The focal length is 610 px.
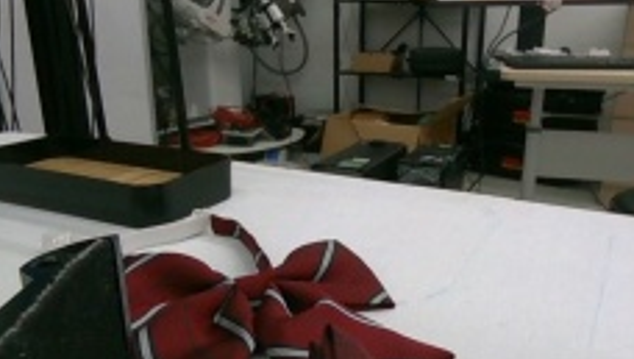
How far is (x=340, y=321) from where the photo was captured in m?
0.250

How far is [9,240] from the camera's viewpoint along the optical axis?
38.1cm

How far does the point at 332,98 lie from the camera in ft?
11.640

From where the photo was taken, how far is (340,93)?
3.522 m

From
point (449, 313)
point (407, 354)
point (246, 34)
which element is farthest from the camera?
point (246, 34)

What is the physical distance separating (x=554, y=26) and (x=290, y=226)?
2.871 metres

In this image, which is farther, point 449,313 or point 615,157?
point 615,157

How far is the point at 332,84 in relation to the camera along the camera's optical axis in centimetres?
353.1

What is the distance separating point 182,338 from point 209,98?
310.2 cm

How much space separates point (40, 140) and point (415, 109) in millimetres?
2952

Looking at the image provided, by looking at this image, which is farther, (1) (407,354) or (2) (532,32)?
(2) (532,32)

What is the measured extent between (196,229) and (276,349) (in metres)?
0.169

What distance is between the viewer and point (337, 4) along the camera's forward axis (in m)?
3.179

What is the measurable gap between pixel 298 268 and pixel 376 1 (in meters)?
3.053

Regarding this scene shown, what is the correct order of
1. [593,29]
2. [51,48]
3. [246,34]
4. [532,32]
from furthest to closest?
[246,34]
[593,29]
[532,32]
[51,48]

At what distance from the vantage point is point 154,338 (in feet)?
0.800

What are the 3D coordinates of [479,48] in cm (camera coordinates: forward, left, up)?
(310.3, -82.6, 65.7)

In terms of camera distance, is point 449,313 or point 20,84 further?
point 20,84

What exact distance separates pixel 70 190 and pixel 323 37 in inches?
125.68

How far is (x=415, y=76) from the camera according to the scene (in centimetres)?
314.2

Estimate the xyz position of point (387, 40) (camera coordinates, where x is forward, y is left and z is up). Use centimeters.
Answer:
(342.8, -39.7, 76.5)

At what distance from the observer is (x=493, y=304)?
288 millimetres

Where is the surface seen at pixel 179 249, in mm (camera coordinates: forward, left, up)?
(364, 82, -42)
